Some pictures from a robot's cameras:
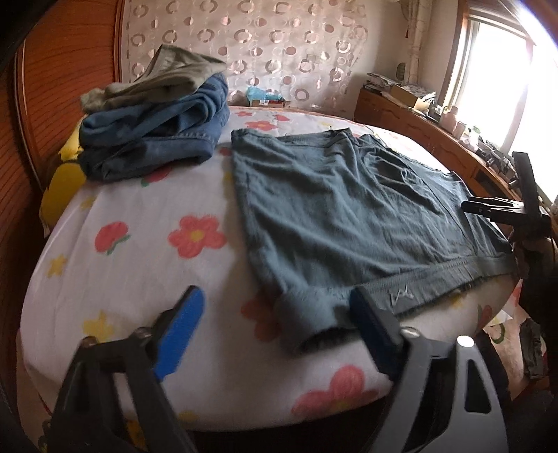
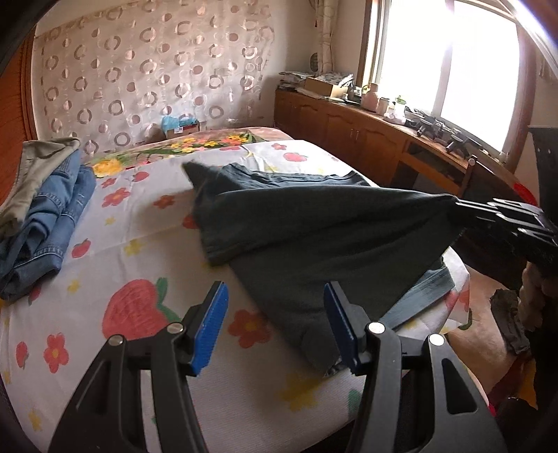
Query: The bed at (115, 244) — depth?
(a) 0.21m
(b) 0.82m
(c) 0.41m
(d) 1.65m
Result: a
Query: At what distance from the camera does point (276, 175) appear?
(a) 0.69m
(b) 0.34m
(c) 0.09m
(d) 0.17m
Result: b
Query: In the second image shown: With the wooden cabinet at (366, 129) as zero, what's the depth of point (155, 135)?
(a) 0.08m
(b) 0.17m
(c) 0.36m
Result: c
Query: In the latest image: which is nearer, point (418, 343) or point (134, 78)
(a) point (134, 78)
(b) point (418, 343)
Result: b
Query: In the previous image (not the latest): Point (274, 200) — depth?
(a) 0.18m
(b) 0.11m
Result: a
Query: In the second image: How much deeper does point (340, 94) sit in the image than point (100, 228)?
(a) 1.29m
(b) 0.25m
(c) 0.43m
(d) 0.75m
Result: a
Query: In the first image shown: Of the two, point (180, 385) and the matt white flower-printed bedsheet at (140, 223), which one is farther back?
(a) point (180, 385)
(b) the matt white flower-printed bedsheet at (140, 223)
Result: b
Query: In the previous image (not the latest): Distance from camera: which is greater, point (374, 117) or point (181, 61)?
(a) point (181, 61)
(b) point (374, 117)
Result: b
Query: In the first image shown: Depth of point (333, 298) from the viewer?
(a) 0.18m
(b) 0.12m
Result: b
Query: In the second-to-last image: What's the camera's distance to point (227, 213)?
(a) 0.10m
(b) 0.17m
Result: b
